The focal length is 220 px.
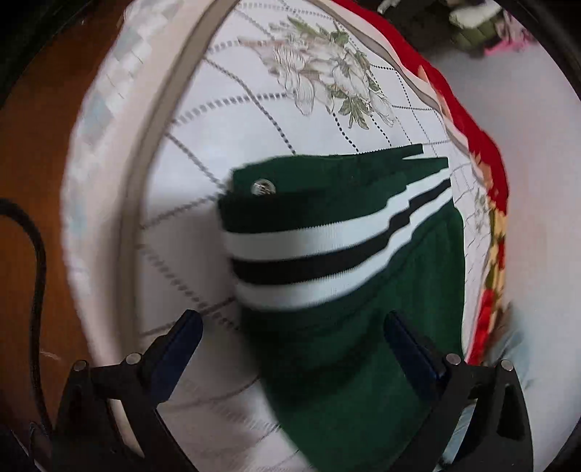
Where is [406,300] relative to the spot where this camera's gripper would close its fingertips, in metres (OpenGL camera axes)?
(0.099, -0.014, -0.036)

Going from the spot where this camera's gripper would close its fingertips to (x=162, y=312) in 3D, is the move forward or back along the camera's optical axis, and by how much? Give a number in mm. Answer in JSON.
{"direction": "back", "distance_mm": 32}

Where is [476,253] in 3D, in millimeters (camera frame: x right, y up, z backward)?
(418, -23, -372)

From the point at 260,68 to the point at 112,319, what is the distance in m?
0.185

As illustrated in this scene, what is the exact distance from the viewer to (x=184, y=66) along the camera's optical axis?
0.094 metres

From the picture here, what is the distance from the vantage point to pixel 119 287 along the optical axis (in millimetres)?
89

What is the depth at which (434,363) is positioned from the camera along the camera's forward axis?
6.2cm

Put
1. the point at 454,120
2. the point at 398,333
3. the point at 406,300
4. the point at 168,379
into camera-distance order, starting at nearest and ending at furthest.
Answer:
the point at 168,379 → the point at 398,333 → the point at 406,300 → the point at 454,120

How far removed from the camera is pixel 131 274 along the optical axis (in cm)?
9.3

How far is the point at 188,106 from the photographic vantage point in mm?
100

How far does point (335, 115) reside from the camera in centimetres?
15.2

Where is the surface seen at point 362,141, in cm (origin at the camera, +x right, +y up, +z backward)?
(5.9, 8.6, -16.5)

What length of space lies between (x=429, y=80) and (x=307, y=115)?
361 millimetres

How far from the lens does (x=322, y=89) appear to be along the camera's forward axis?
145mm

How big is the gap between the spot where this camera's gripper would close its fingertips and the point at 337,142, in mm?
119

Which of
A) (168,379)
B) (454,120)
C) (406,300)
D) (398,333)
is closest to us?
(168,379)

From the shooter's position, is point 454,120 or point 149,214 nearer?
point 149,214

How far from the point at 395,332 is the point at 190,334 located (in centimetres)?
10.0

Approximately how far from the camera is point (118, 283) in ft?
0.292

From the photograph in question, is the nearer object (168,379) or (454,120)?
(168,379)

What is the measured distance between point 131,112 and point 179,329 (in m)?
0.121

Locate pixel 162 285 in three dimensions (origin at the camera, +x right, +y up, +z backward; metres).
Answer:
(-0.066, -0.021, -0.099)

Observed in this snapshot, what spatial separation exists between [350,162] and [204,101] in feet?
0.348

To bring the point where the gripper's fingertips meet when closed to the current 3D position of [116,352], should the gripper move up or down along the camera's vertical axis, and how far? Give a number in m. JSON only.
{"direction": "down", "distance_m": 0.028}

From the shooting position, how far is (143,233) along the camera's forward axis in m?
0.096

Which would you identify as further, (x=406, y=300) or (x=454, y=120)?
(x=454, y=120)

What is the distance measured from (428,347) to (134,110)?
0.191 meters
